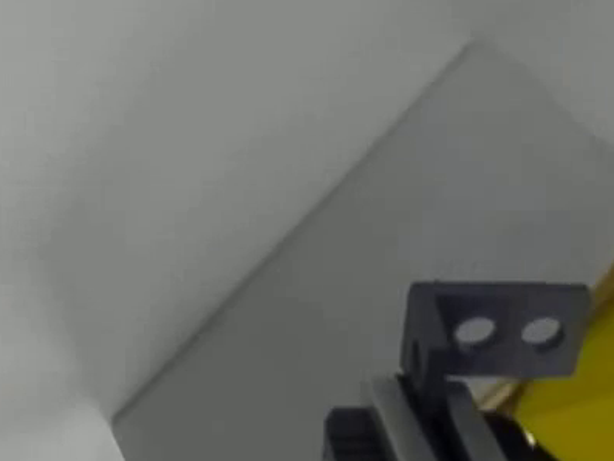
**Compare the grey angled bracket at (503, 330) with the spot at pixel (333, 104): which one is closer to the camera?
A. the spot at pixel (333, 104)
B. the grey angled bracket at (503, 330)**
B. the grey angled bracket at (503, 330)

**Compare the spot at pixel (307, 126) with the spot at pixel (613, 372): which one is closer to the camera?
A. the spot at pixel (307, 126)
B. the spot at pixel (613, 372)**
B. the spot at pixel (613, 372)

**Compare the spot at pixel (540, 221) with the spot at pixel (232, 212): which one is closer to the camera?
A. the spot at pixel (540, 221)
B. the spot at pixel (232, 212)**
A. the spot at pixel (540, 221)

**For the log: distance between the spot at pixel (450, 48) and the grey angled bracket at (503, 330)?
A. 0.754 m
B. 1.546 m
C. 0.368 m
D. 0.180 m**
D. 0.180 m

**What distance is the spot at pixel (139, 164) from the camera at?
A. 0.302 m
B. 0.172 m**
A. 0.302 m

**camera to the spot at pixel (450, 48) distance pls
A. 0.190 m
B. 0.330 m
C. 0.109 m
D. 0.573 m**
B. 0.330 m

